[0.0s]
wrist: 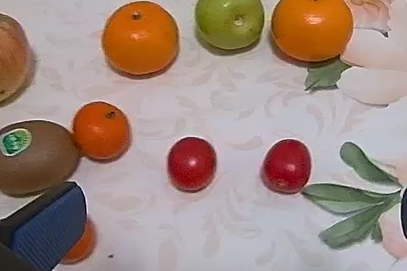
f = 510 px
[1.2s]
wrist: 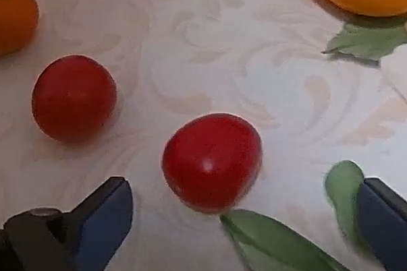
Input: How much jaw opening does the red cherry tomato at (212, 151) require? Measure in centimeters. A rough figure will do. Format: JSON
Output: {"answer_cm": 3}
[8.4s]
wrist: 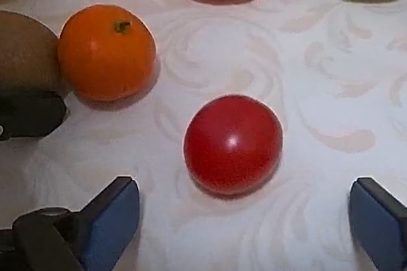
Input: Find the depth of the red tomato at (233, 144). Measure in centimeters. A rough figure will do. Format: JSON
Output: {"answer_cm": 16}
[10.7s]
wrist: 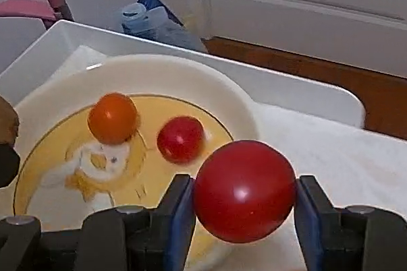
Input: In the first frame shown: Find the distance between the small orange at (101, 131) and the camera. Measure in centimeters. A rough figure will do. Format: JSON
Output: {"answer_cm": 31}
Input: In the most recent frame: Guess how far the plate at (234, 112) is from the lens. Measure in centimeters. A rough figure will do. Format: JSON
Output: {"answer_cm": 35}
